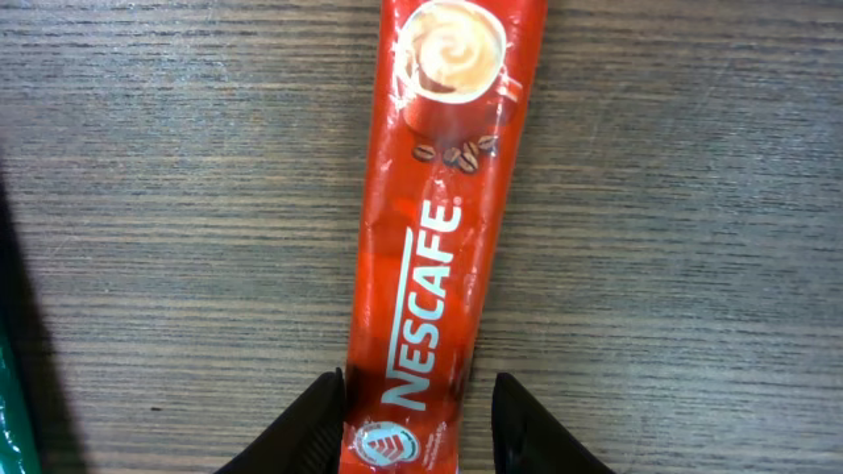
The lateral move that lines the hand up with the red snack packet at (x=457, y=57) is 7 mm right.
